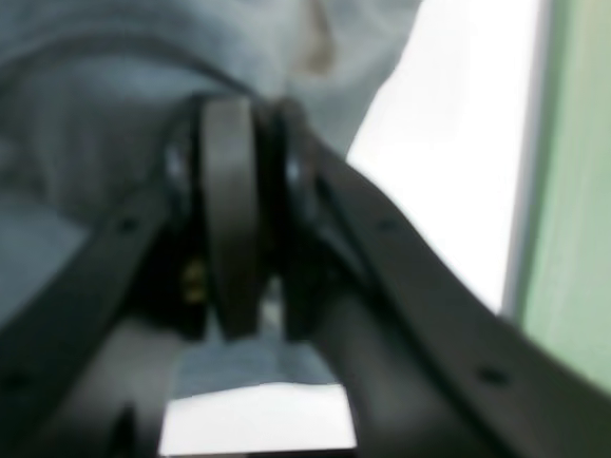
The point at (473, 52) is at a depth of 24 cm.
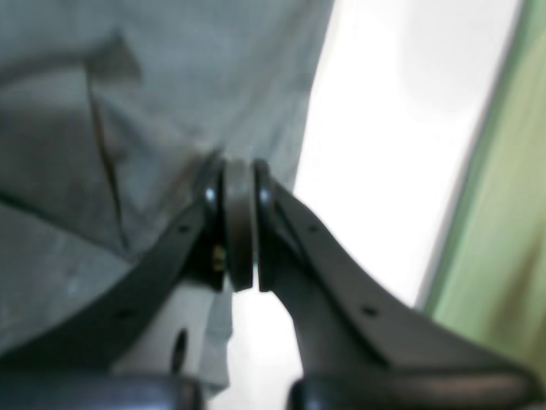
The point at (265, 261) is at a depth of 10 cm.
